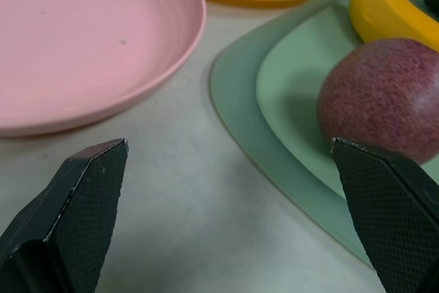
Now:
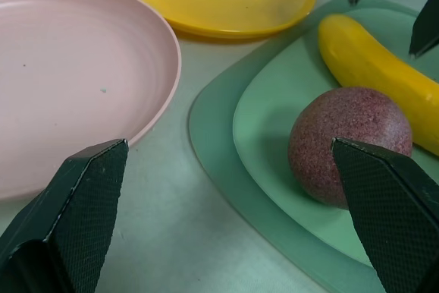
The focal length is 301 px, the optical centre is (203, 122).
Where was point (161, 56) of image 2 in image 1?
[184, 11]
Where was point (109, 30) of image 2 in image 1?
out of view
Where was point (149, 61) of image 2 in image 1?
[171, 16]
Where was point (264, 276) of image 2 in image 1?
[286, 236]
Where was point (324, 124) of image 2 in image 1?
[364, 74]
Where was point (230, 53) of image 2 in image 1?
[255, 16]
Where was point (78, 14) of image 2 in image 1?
out of view
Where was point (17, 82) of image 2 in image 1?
[32, 28]
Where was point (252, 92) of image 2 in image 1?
[278, 53]
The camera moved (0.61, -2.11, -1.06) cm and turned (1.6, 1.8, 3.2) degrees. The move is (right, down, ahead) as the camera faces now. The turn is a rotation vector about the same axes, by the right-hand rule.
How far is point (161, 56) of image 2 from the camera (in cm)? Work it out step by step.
In image 1: (184, 11)
Lens distortion: small
Without the rotation = (184, 11) rotated by (-1.6, -1.8, -3.2) degrees = (169, 22)
Parallax in y = 22 - 56 = -34 px
Pixels from centre = 22 - 122 = -100 px
Depth = (focal length × move down - pixels from centre × move ahead) / parallax = (301 × (-2.11) - (-100) × (-1.06)) / (-34) = (-635.11 - 106) / (-34) = -741.11 / (-34) = 21.8 cm
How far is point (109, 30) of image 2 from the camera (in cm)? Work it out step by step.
In image 1: out of view, so can't triangulate
Estimated depth ≈ 23.4 cm
